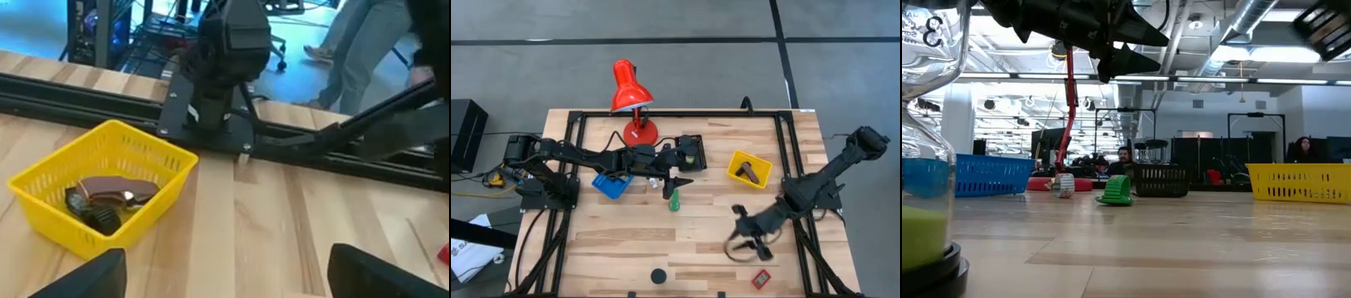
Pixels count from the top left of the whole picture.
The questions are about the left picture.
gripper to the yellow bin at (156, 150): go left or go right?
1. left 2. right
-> 1
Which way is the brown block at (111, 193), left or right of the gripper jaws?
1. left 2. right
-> 1
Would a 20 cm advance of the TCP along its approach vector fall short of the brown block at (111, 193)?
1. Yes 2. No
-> 1
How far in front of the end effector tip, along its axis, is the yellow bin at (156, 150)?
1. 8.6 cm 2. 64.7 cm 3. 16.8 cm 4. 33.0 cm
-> 4
